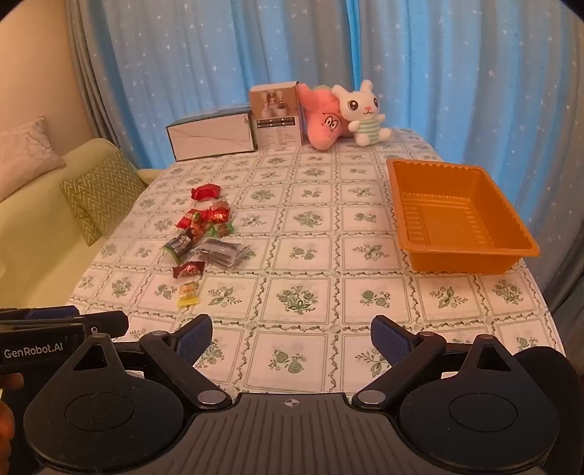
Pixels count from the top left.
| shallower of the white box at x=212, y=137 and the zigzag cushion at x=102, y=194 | white box |
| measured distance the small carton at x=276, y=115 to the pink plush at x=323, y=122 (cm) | 13.4 |
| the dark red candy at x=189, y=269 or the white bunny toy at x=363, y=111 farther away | white bunny toy |
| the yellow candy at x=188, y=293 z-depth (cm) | 36.9 |
